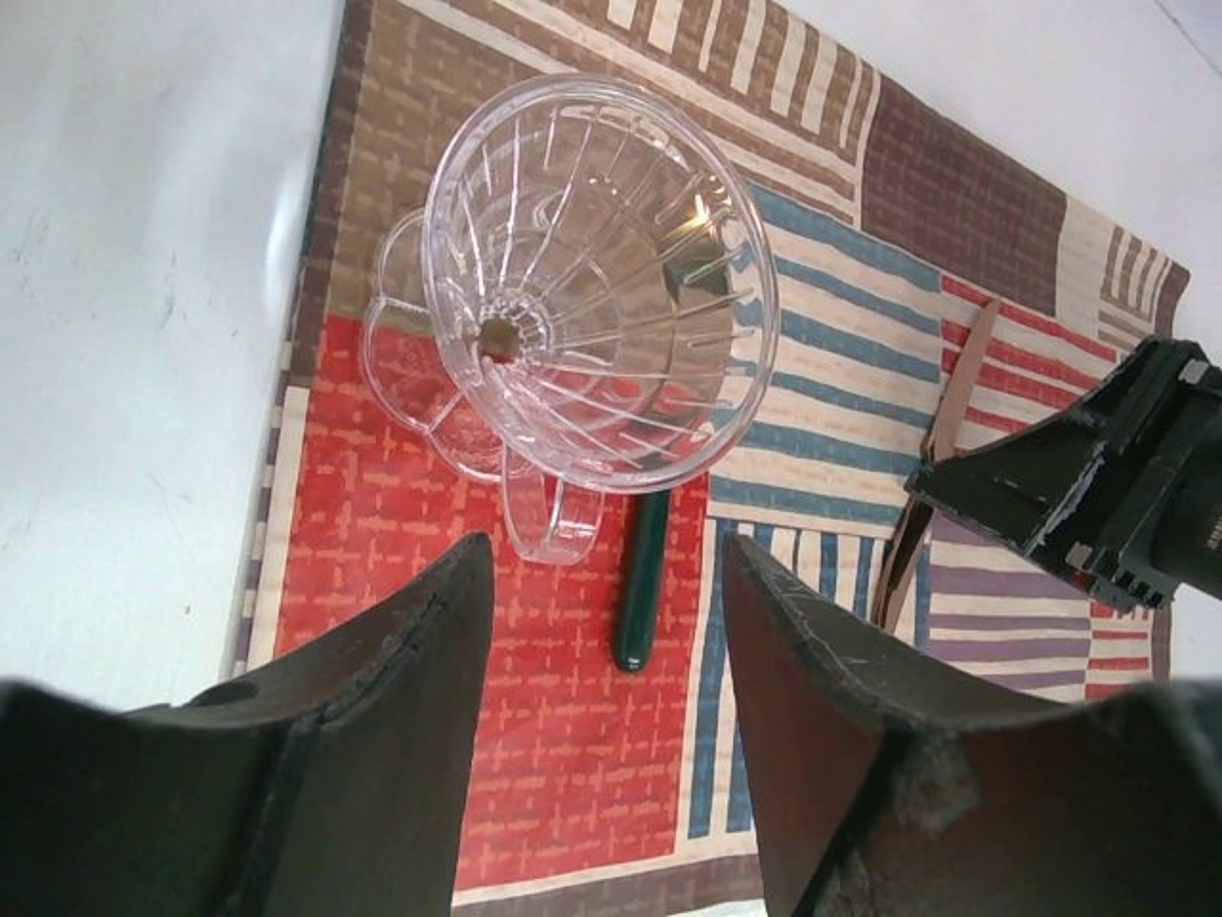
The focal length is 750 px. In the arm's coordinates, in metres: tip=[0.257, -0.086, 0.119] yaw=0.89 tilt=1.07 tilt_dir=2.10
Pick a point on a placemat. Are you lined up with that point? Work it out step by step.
Placemat: at (608, 807)
Going straight down, the gripper lands at: (429, 542)
Offset right in the picture ≈ 0.069 m
Offset up in the picture ≈ -0.099 m
Picture right, in the arm's axes = (cos(yaw), sin(yaw)) = (cos(0.89), sin(0.89)) = (0.629, 0.777)
Picture up, in the arm's axes = (-sin(yaw), cos(yaw)) = (-0.777, 0.629)
Move = offset right × picture right + offset up × picture up = 0.069 × (0.629, 0.777) + (-0.099) × (-0.777, 0.629) = (0.120, -0.009) m
Goal = tip + move = (0.257, -0.086) + (0.120, -0.009) = (0.377, -0.095) m
Length of the move = √(0.120² + (-0.009)²) = 0.120 m
Lined up (within 0.02 m)? 0.120 ≥ 0.02, so no
